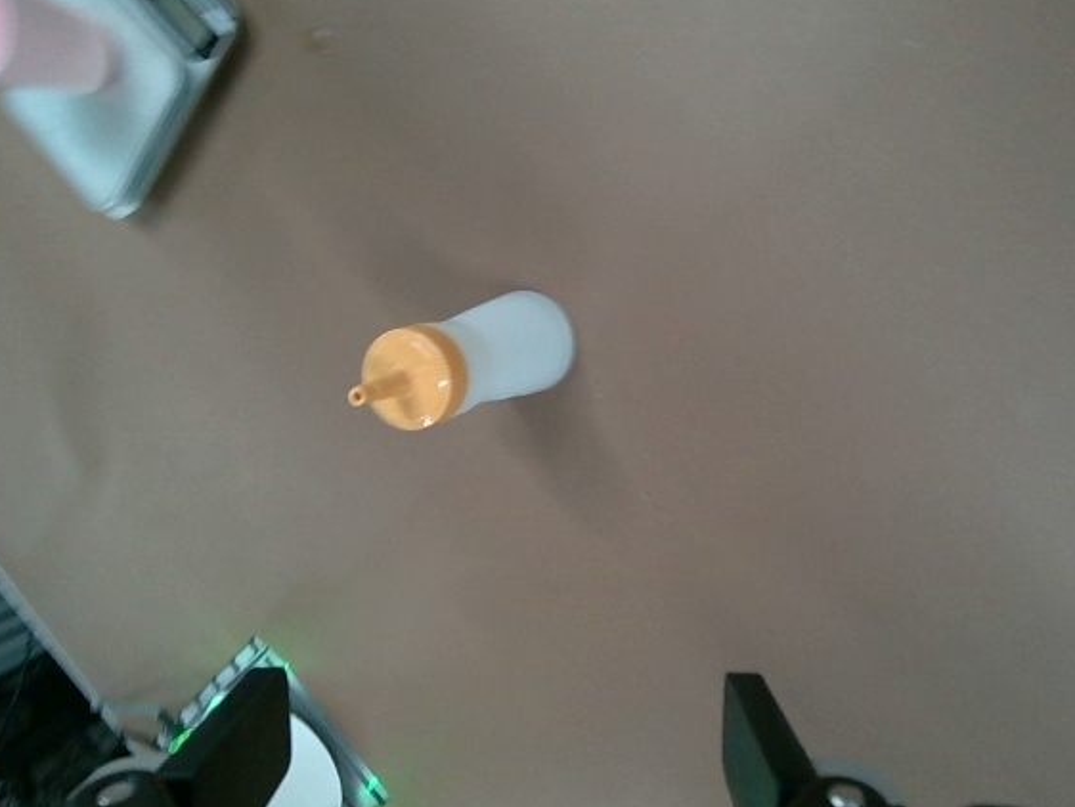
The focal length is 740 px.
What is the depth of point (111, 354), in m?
0.675
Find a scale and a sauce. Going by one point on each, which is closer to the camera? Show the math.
Scale: at (138, 71), depth: about 54.8 cm
Sauce: at (465, 362), depth: about 39.1 cm
Depths: 39.1 < 54.8
Answer: sauce
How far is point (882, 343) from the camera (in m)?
0.437
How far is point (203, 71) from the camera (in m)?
0.544
